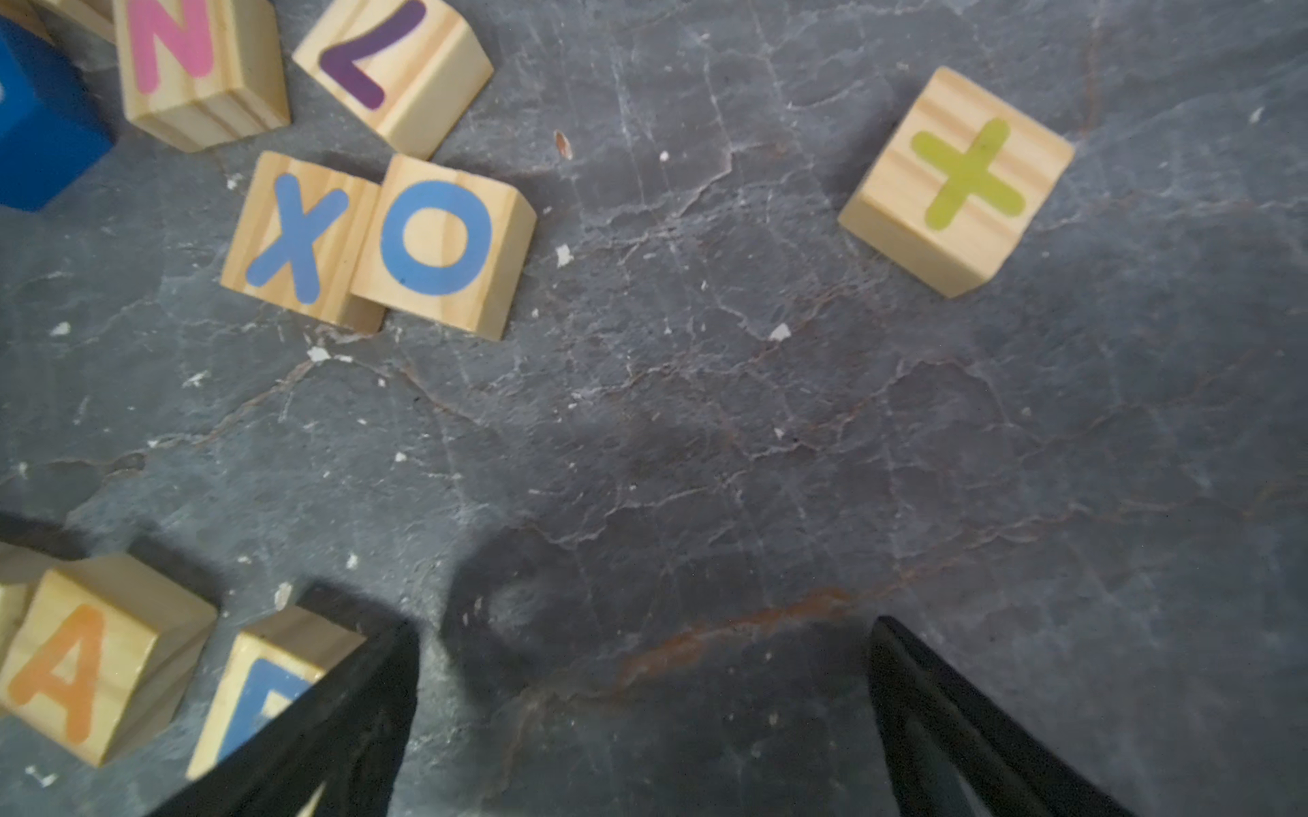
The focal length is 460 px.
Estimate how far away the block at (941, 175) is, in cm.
8.5
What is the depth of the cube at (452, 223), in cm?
9.2
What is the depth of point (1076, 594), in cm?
9.5
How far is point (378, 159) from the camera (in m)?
0.114
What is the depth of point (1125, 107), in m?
0.101
